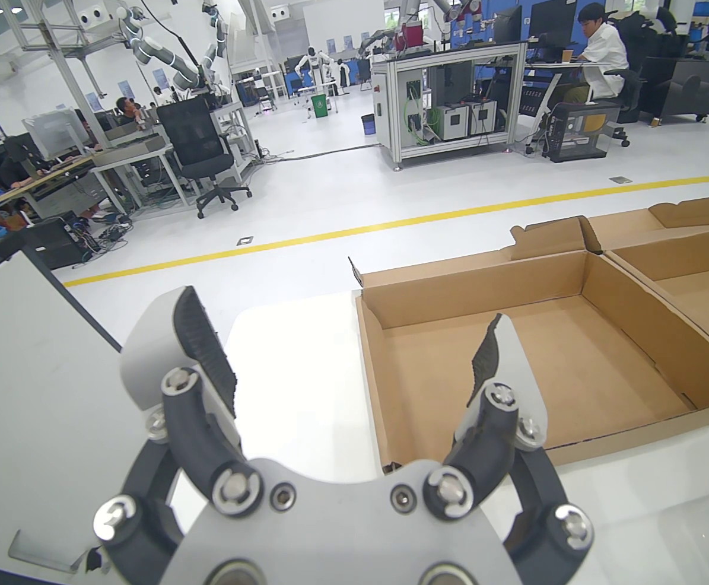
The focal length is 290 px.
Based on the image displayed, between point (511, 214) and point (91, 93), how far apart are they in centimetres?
557.5

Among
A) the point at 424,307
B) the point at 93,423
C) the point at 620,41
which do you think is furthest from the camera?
the point at 620,41

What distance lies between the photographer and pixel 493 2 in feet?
9.145

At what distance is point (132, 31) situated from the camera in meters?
2.413

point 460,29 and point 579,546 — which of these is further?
point 460,29

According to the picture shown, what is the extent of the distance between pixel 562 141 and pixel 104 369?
11.340 feet

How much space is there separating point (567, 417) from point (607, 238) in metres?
0.457

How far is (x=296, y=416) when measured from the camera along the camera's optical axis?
0.328 m

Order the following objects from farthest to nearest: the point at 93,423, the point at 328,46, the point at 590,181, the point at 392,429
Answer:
the point at 328,46
the point at 590,181
the point at 93,423
the point at 392,429

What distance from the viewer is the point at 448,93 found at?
297.4 centimetres

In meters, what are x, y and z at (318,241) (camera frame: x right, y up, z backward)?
(-0.264, 0.381, -2.117)

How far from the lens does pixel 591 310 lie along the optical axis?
375 millimetres

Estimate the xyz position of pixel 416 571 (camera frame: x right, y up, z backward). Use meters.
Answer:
(0.011, -0.049, -0.046)

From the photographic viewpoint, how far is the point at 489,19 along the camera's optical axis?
9.219ft

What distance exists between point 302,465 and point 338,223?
2143 mm

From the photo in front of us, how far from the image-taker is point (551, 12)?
7.330ft

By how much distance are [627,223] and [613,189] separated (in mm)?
2143

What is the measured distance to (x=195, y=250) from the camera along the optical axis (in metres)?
2.368

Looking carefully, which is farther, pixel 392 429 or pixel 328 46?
pixel 328 46

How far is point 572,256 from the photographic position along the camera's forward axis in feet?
1.249

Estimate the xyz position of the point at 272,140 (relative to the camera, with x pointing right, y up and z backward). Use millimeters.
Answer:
(-1372, 2544, -4710)

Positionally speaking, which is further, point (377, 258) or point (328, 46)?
point (328, 46)

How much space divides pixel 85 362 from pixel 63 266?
3.333 metres
